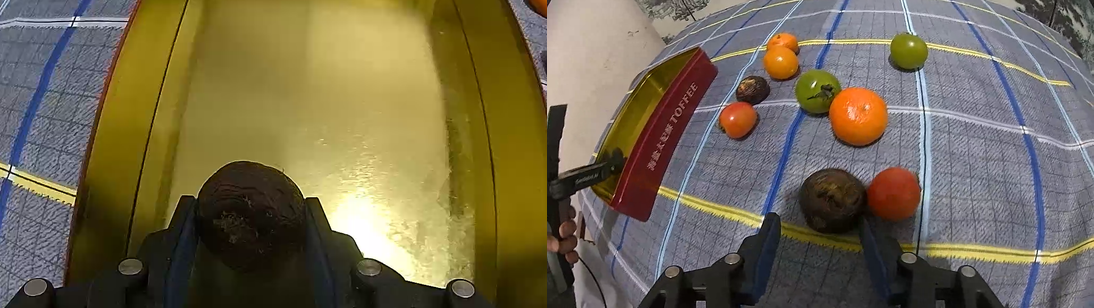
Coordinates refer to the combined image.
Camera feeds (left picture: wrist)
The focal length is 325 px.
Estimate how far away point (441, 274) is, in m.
0.12
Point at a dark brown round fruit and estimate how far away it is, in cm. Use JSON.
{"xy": [252, 212], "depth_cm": 10.2}
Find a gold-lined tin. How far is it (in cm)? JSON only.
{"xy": [510, 102], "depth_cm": 12.0}
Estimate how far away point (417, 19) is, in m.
0.17
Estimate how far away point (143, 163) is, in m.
0.15
